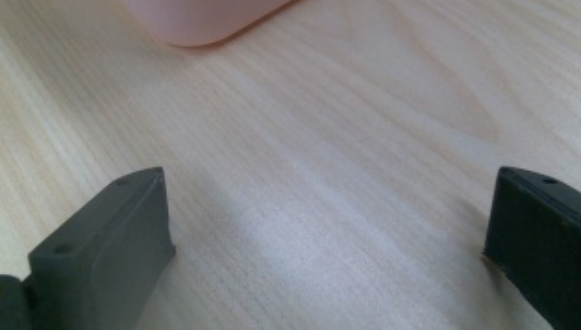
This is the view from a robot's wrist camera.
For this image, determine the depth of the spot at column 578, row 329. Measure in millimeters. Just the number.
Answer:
73
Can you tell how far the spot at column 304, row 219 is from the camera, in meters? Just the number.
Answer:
0.13
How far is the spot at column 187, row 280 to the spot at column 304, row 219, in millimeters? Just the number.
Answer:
42
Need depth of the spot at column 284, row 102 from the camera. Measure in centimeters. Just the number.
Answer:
16
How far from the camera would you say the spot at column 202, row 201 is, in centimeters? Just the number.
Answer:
14
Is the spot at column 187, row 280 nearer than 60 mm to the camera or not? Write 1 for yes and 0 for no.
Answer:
0
